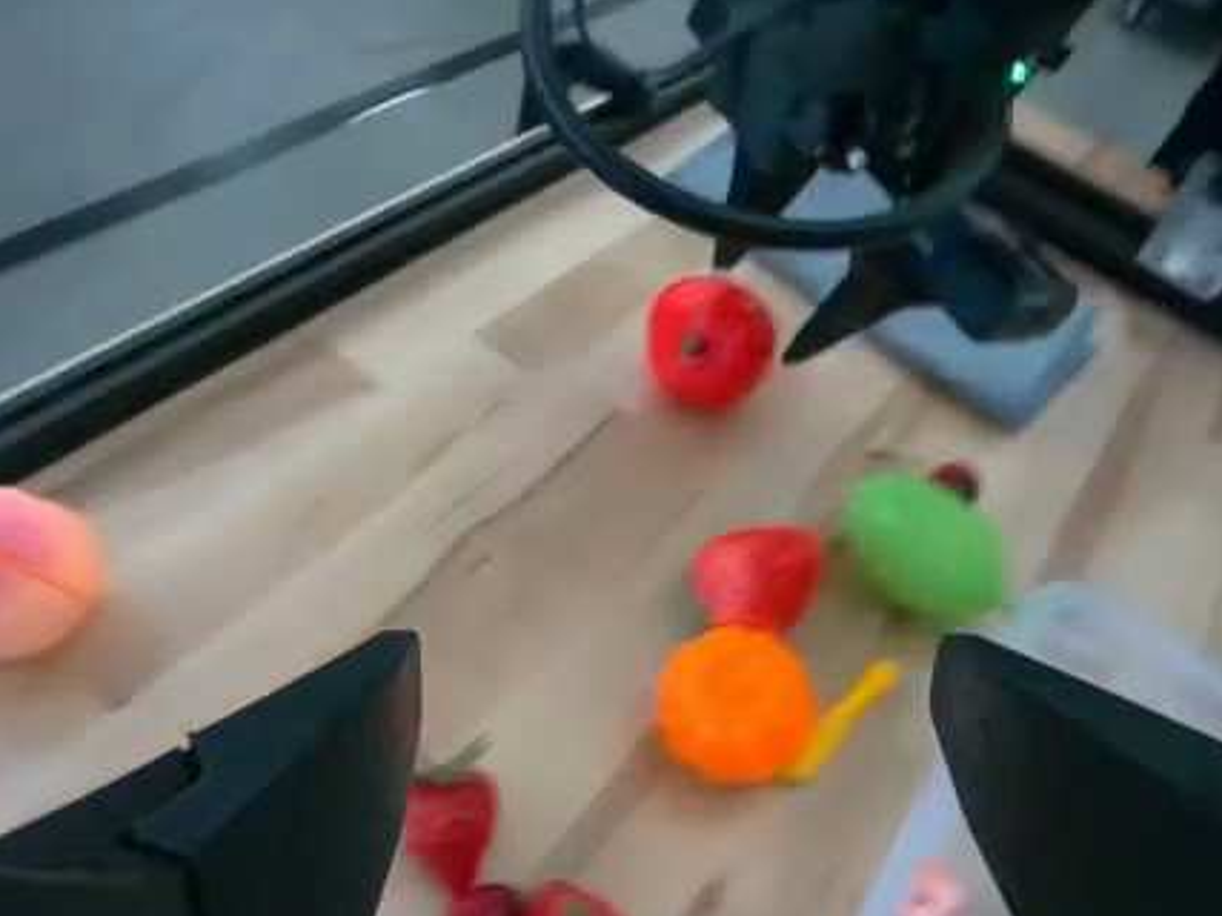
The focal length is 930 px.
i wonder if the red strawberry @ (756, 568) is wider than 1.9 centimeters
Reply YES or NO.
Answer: YES.
